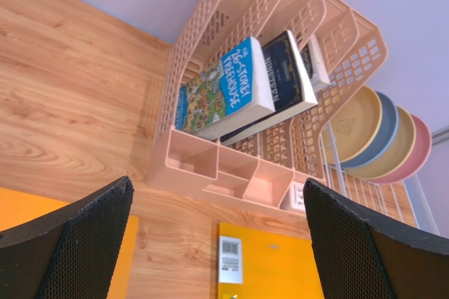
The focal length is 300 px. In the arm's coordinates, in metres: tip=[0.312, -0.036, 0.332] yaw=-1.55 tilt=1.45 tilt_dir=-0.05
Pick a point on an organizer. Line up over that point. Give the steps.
Organizer: pixel (241, 175)
Going straight down, the gripper lands at: (96, 271)
Error right in the picture ≈ 0.211 m
Error up in the picture ≈ 0.178 m
Picture right, in the arm's axes = (cos(yaw), sin(yaw)) = (cos(-1.55), sin(-1.55)) = (0.021, -1.000)
Picture up, in the arm's axes = (-sin(yaw), cos(yaw)) = (1.000, 0.021)
Move = error right × picture right + error up × picture up = 0.211 × (0.021, -1.000) + 0.178 × (1.000, 0.021) = (0.182, -0.207) m
Goal = tip + move = (0.312, -0.036) + (0.182, -0.207) = (0.494, -0.243) m
Distance to move = √(0.182² + (-0.207)²) = 0.276 m
Lined up before the move (within 0.02 m)? 0.276 ≥ 0.02, so no
